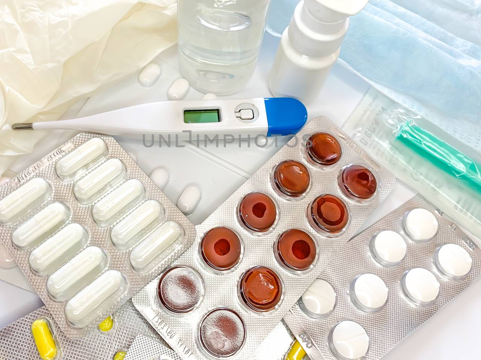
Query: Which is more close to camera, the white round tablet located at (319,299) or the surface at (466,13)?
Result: the white round tablet located at (319,299)
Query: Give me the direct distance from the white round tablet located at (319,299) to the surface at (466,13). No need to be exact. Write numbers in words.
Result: one hundred fifty-one millimetres
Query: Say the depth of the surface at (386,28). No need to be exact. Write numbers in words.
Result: two hundred fifty-three millimetres
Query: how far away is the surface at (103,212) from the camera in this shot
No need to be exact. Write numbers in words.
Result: two hundred twenty-six millimetres
